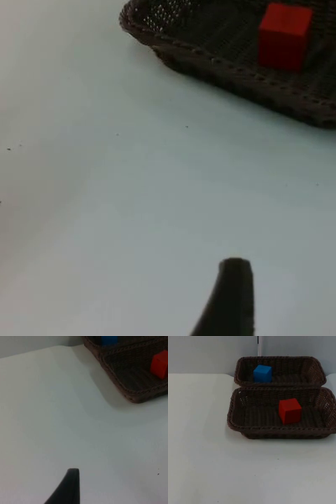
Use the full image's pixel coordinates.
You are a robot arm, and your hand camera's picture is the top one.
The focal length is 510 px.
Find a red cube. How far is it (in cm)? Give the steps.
Position in the image: (284, 36)
Edges: (278, 69), (288, 4)
Apparent size = sqrt((288 - 278)**2 + (69 - 4)**2) = 66 px
True size ~ 7.0 cm
Depth = focal length * true size / apparent size = 510 * 7.0 / 66 = 54.1 cm
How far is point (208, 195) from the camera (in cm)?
47.6
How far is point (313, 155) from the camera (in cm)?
50.3
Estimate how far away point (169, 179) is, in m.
0.490
